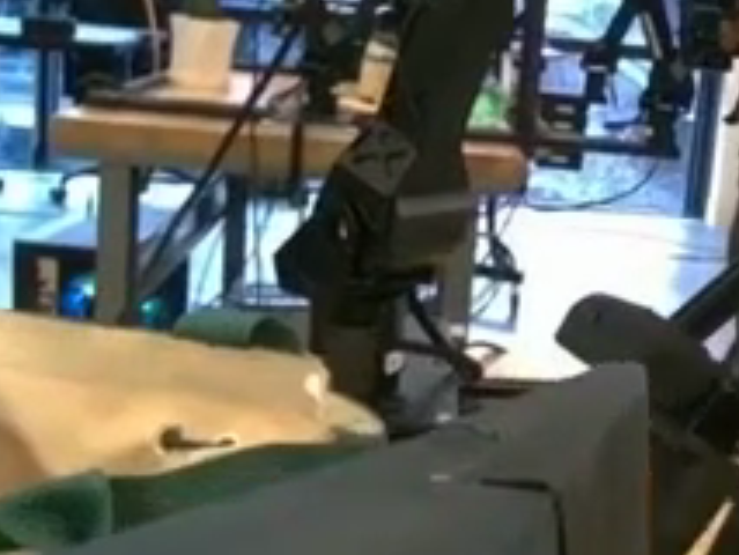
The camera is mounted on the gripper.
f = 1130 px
The distance from the camera to the spot at pixel (202, 22) is 237.2 cm.
The distance from the camera to the spot at pixel (556, 438) is 7.7 cm.
The distance from the camera to the spot at pixel (667, 417) is 42.4 cm.
The distance from the camera to the spot at pixel (8, 504) is 28.9 cm.
